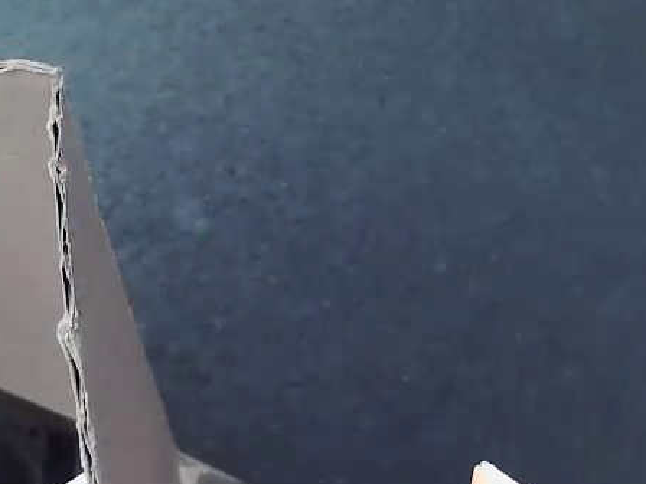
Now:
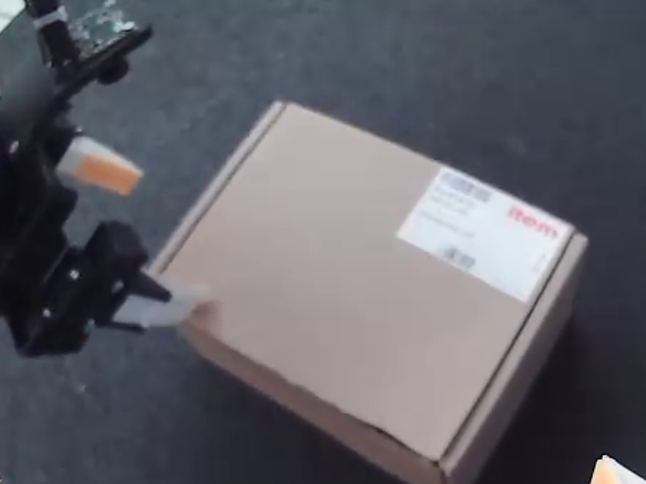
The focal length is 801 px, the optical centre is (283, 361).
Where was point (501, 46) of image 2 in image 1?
[180, 40]
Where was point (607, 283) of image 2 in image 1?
[340, 445]
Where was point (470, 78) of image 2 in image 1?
[129, 103]
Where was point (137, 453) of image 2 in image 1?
out of view
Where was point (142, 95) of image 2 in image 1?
out of view
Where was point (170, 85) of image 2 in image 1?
out of view
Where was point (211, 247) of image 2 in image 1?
out of view
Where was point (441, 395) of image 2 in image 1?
out of view
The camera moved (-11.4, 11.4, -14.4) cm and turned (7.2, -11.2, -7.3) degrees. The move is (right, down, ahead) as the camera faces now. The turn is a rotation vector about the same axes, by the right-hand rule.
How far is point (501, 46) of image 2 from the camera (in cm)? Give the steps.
Match in image 1: (180, 40)
Lens distortion: too large to triangulate
Estimated depth ≈ 49.1 cm
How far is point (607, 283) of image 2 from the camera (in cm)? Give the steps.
Match in image 1: (340, 445)
Lens distortion: too large to triangulate
Estimated depth ≈ 41.2 cm
